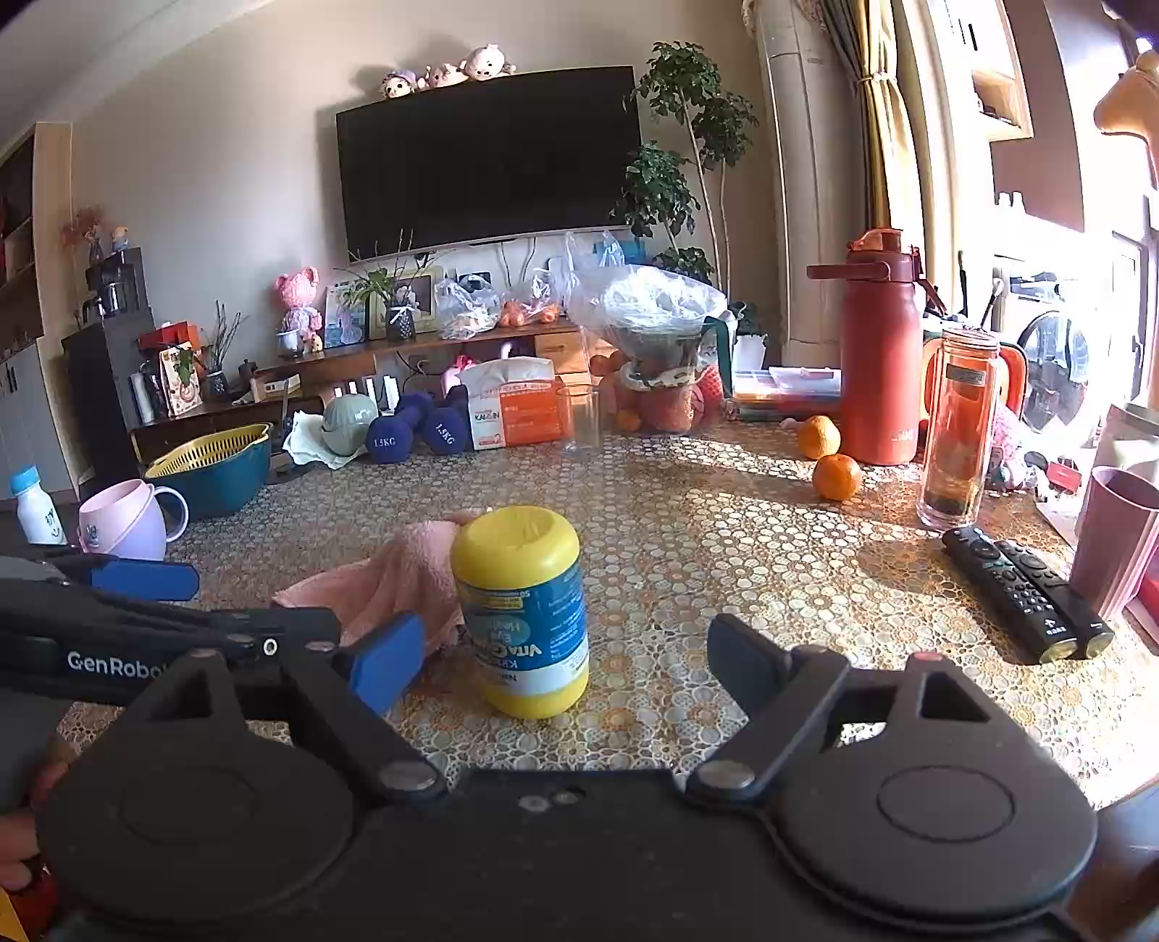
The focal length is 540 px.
[request] How far off is the towel at pixel x=391, y=580 from whoever took this picture?
[reply] Estimated at 32.3 centimetres.
[request] Find the depth of the bottle at pixel x=524, y=617.
[reply] Roughly 24.0 centimetres from the viewpoint.
[request] Can you estimate how wide the bottle at pixel x=524, y=617 actually is?
[reply] Best guess: 5.9 centimetres.
[request] Next, the distance between the towel at pixel x=391, y=580 and the bottle at pixel x=524, y=617.
[reply] They're about 12.3 centimetres apart.
